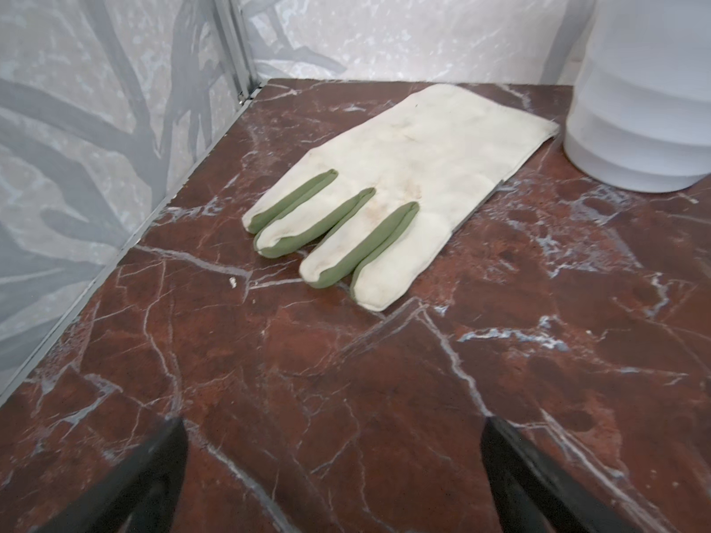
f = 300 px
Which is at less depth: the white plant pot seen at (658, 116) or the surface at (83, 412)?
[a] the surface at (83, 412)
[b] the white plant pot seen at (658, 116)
a
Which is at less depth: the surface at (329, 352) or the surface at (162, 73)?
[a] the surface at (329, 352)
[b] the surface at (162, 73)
a
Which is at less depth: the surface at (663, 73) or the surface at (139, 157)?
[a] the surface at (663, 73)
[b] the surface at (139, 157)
a
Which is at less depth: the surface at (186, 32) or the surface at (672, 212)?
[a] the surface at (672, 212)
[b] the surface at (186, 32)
a
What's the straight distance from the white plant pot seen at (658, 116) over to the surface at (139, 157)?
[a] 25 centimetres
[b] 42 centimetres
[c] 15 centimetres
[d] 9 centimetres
b
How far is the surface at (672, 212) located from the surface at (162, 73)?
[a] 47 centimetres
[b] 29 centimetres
a
